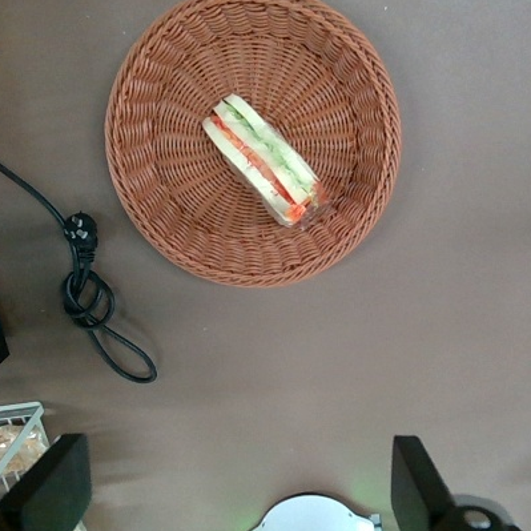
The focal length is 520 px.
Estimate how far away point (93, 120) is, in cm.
55.3
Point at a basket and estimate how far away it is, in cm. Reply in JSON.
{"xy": [269, 44], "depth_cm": 51.7}
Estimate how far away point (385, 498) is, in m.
0.738
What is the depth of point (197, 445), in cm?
70.3
